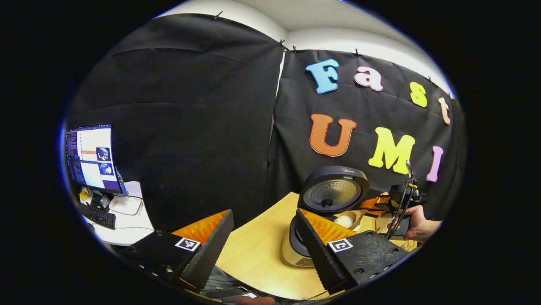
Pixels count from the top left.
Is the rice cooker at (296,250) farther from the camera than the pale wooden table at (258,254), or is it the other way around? That would be the pale wooden table.
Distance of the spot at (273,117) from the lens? Maybe 40.9 inches.
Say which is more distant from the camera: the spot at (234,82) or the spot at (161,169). The spot at (234,82), by depth.
